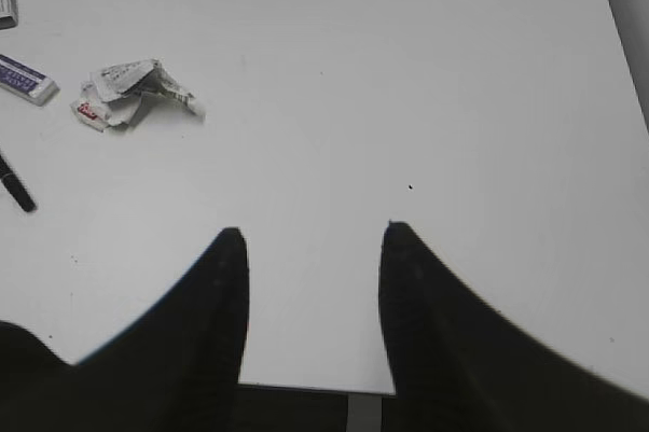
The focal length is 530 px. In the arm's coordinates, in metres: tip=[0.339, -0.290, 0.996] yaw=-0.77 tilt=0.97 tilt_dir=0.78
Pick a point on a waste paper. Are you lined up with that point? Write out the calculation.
Waste paper: pixel (132, 95)
Where the gripper would land if it went straight down: (298, 393)
Error right in the picture ~ -0.117 m
Error up in the picture ~ 0.186 m
Picture right, in the arm's axes = (cos(yaw), sin(yaw)) = (cos(-0.77), sin(-0.77)) = (0.718, -0.696)
Picture up, in the arm's axes = (-sin(yaw), cos(yaw)) = (0.696, 0.718)
Move = error right * picture right + error up * picture up = -0.117 * (0.718, -0.696) + 0.186 * (0.696, 0.718) = (0.045, 0.215) m
Target = tip + move = (0.339, -0.290) + (0.045, 0.215) = (0.384, -0.075) m
Length of the move = sqrt(0.045**2 + 0.215**2) = 0.220 m
Lined up (within 0.02 m)? 0.220 >= 0.02, so no
